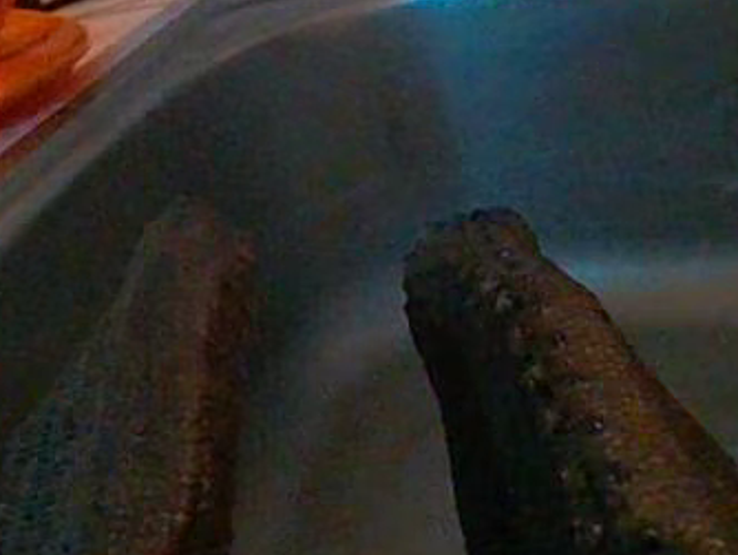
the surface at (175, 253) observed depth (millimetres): 86
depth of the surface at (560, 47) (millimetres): 382
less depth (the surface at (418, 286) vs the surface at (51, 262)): surface at (418, 286)
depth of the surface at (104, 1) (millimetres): 498
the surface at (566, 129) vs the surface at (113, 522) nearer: surface at (113, 522)
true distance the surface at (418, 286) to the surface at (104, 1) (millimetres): 462
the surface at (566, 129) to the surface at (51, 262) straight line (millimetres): 235
